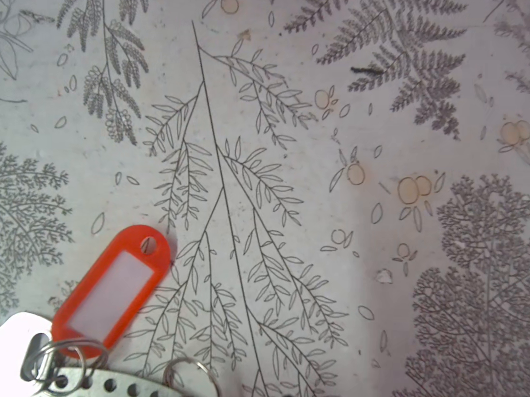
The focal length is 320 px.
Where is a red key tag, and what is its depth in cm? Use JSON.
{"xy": [105, 300], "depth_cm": 11.4}
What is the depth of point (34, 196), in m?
0.119
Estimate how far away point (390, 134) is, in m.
0.141
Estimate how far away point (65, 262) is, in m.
0.117
